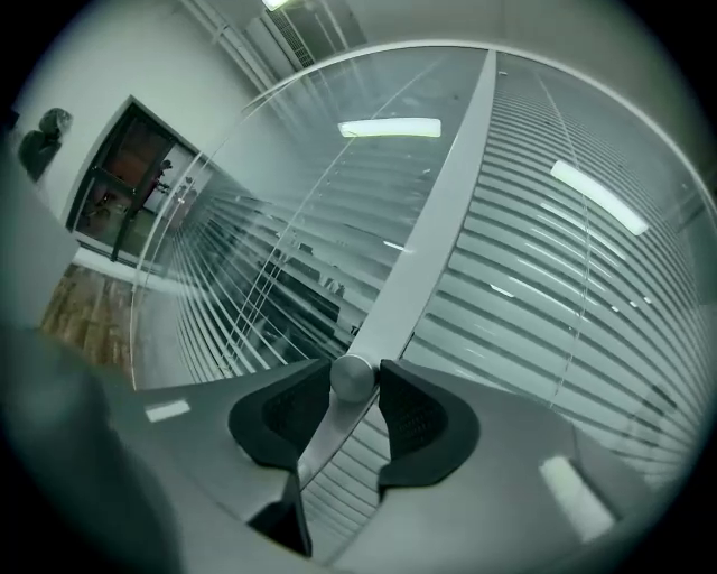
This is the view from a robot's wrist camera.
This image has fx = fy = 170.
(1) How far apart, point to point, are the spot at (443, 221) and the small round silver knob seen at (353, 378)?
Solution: about 13.0 centimetres
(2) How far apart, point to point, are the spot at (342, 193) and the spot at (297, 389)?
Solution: about 19.7 centimetres
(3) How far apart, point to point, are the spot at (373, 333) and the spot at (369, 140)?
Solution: about 25.7 centimetres
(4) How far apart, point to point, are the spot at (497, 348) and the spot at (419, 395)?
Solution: about 8.4 centimetres
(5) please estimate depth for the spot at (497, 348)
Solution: about 9.7 centimetres
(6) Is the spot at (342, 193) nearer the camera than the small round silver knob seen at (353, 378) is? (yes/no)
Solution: no
